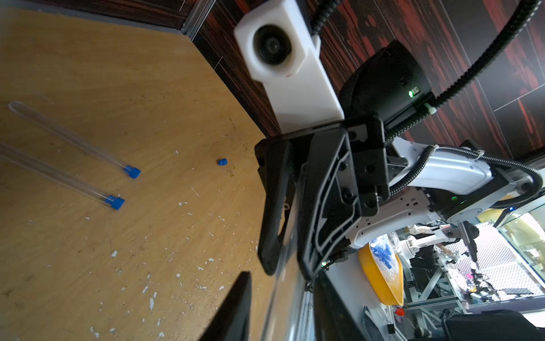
the blue stopper at (115, 202) L/R of the jaws: left
jaw tips to the blue stopper at (115, 202) forward along the tool axis: 17.1 cm
